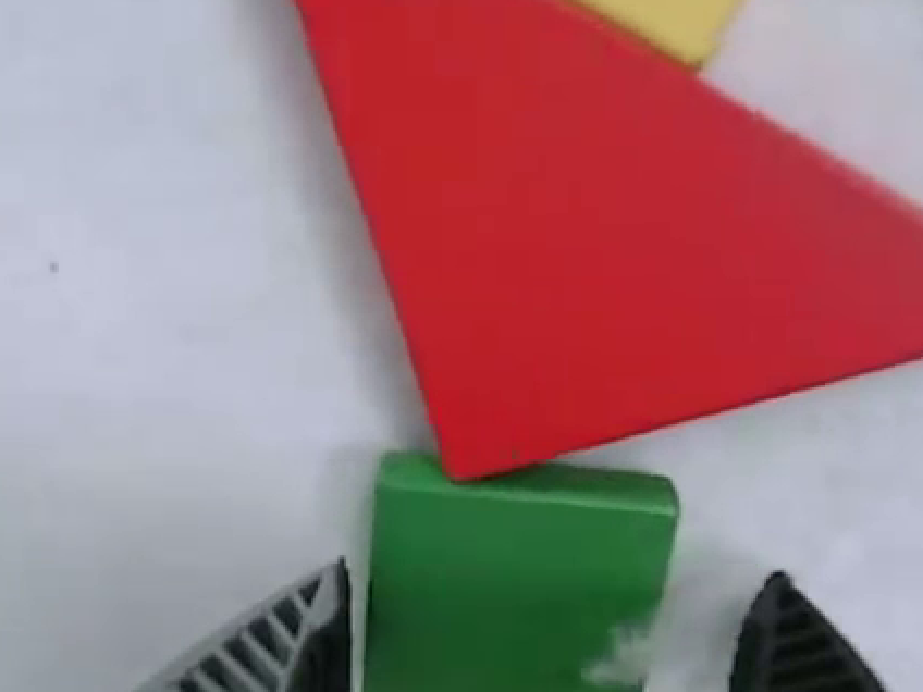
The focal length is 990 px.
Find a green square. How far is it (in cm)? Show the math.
Pixel: (514, 595)
Edges: (369, 583), (659, 612)
Size in pixels = sqrt((659 - 369)^2 + (612 - 583)^2) = 291 px
Physical size: about 3.5 cm
Distance = focal length * physical size / size in pixels = 990 * 3.5 / 291 = 11.9 cm
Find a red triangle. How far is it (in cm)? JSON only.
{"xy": [625, 207], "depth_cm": 9.9}
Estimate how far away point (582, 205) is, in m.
0.099
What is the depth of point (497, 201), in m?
0.099
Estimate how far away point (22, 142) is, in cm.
10.4
